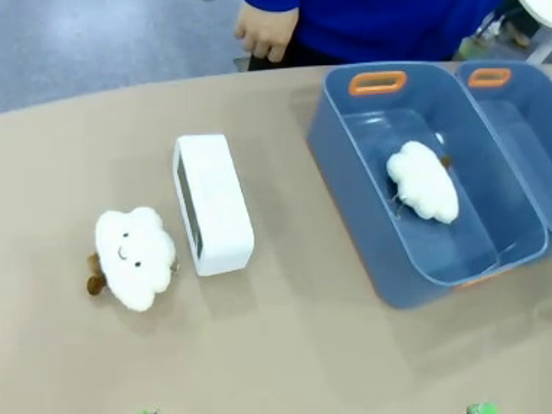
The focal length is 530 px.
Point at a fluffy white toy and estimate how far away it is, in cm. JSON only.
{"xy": [424, 183], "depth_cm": 58.9}
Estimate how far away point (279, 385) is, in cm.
50.2
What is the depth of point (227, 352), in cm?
49.8
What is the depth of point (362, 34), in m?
0.725
